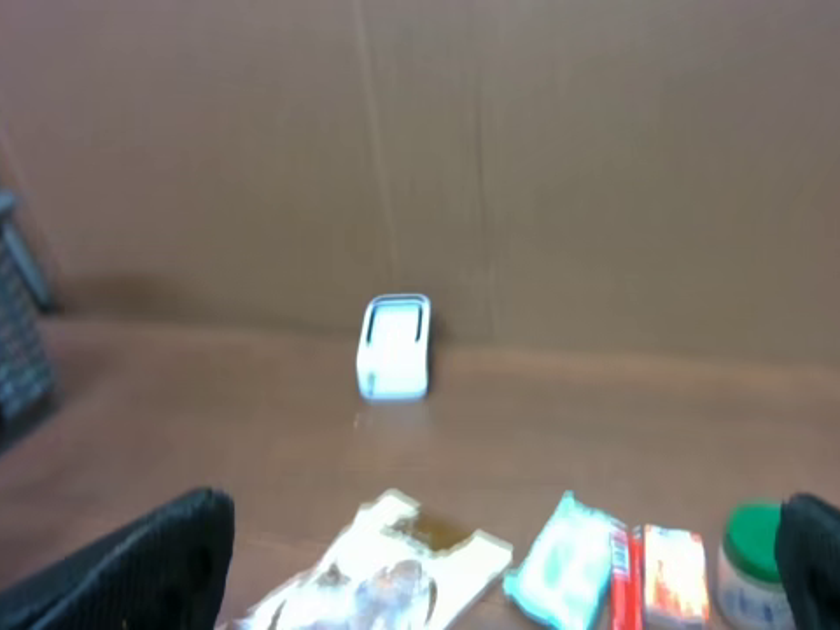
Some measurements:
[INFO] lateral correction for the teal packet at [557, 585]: 4.0 cm right
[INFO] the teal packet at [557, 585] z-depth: 47.4 cm
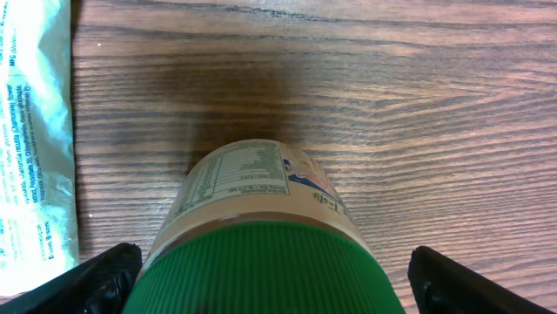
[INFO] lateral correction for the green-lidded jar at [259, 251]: 0.3 cm left
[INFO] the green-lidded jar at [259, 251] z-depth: 5.5 cm
